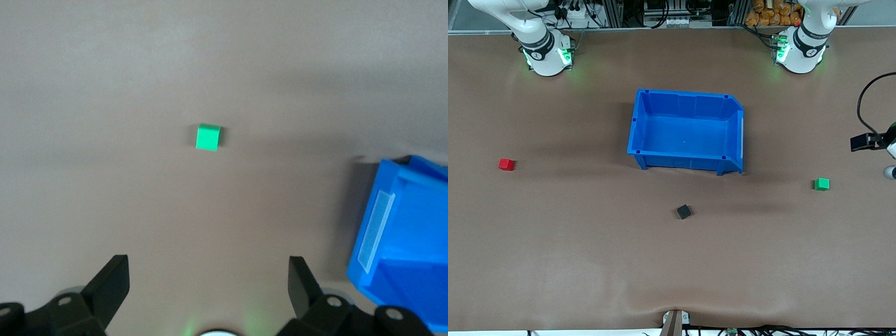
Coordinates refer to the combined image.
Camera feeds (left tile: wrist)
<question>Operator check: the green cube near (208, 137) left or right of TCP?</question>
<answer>Left</answer>
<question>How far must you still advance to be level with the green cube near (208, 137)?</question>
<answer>0.283 metres</answer>
